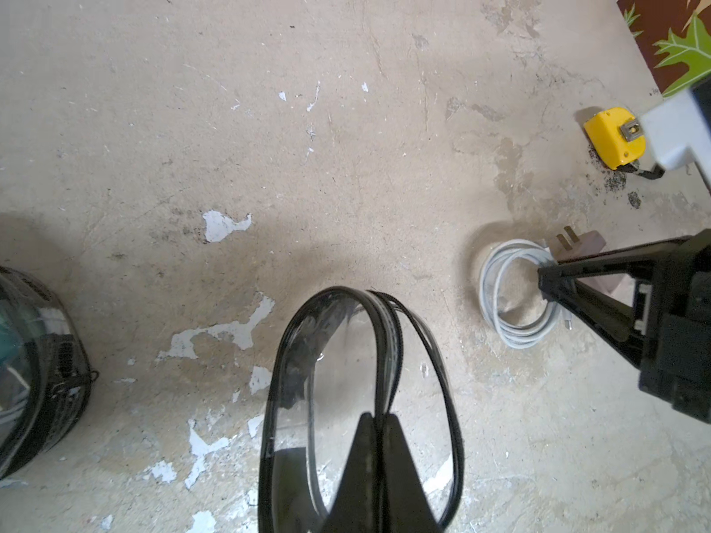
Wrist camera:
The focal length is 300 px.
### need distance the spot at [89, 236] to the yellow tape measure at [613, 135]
~0.447 m

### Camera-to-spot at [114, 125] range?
~0.210 m

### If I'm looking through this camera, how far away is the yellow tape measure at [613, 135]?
~0.286 m

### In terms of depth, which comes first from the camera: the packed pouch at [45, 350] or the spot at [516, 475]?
the packed pouch at [45, 350]

